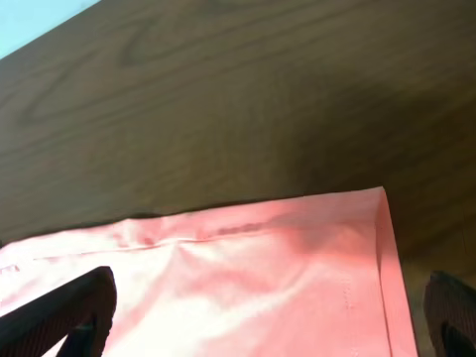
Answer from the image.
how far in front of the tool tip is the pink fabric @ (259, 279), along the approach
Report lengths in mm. About 75 millimeters.
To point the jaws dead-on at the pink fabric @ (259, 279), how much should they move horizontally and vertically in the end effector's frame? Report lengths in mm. 6 millimeters to the left, 62 millimeters down.
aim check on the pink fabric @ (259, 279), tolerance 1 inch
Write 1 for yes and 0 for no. 0
